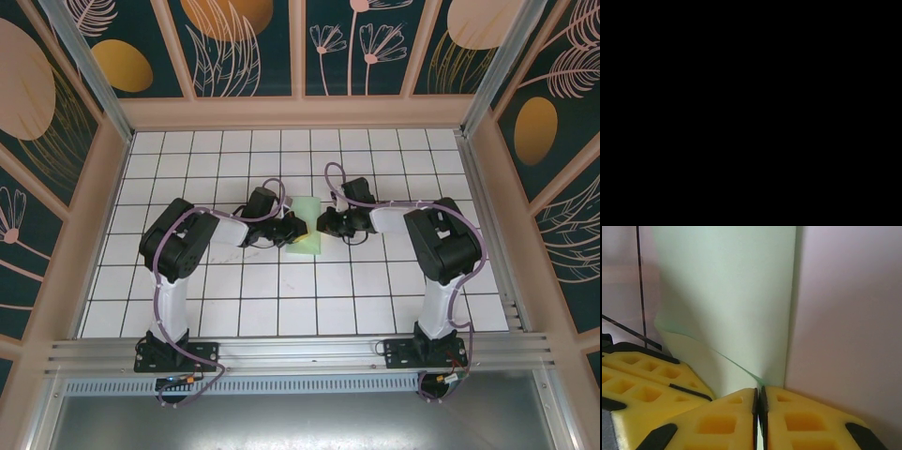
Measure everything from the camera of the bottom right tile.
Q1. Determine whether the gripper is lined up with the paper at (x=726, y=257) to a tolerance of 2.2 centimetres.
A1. No

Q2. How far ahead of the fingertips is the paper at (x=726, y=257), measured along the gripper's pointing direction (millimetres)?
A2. It's 33 millimetres.

